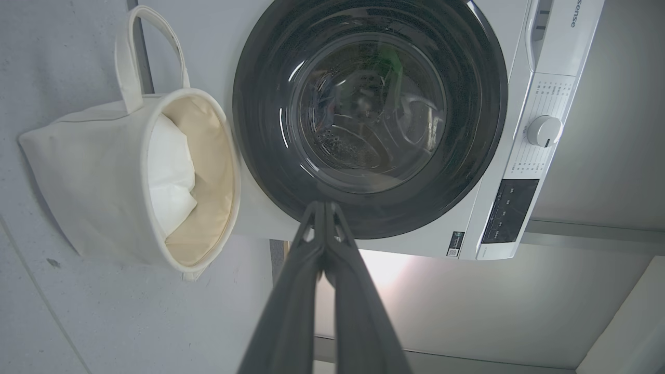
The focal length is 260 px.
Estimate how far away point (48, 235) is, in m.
0.395
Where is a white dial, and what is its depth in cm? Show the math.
Location: (546, 128)
Edge pixels: (529, 127), (560, 134)
Span in the image = sqrt((560 - 529)^2 + (134 - 127)^2) = 32 px
Actual span ≈ 5.4 cm
Distance from the camera = focal length * actual span / span in the image = 260 * 5.4 / 32 = 43.9 cm
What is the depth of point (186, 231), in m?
0.514
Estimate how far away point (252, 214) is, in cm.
61.9
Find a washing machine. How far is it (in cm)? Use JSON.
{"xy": [396, 99], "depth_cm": 48.7}
